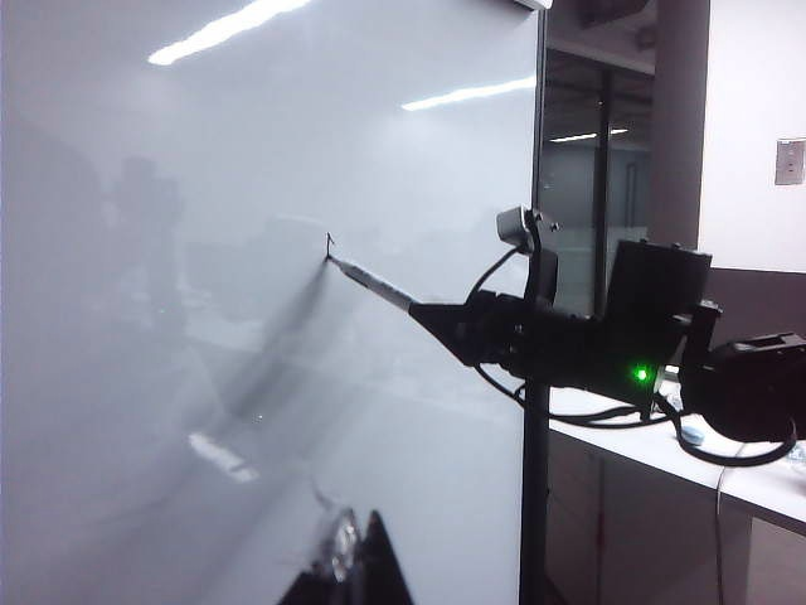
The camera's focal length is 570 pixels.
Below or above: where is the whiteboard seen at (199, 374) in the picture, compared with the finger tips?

Above.

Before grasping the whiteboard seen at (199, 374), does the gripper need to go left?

Yes.

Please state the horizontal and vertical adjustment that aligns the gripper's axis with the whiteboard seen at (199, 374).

6.8 inches left / 8.0 inches down.

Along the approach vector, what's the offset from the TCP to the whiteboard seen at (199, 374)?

Approximately 12.7 inches.

